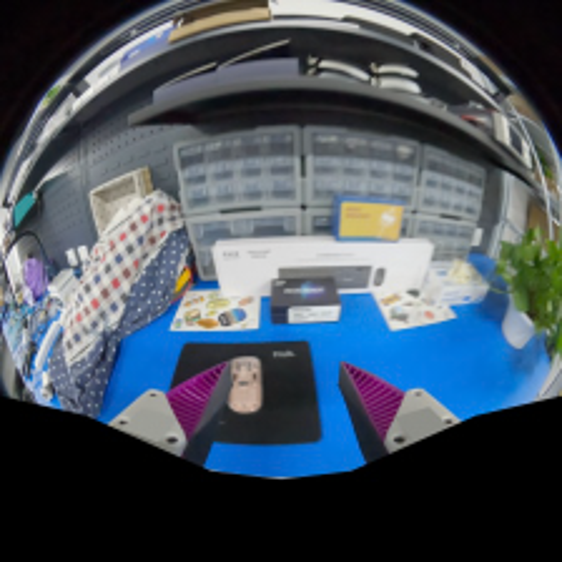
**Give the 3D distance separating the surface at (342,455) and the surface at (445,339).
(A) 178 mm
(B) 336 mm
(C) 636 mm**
B

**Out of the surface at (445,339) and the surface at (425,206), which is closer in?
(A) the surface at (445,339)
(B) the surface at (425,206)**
A

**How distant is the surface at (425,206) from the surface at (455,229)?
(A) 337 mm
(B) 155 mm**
B

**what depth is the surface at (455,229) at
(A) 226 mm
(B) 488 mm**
B

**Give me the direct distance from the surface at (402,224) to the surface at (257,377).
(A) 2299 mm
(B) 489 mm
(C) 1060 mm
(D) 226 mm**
B

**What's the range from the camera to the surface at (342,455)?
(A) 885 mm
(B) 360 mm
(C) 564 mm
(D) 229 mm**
D

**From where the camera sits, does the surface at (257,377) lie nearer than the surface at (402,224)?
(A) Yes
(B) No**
A

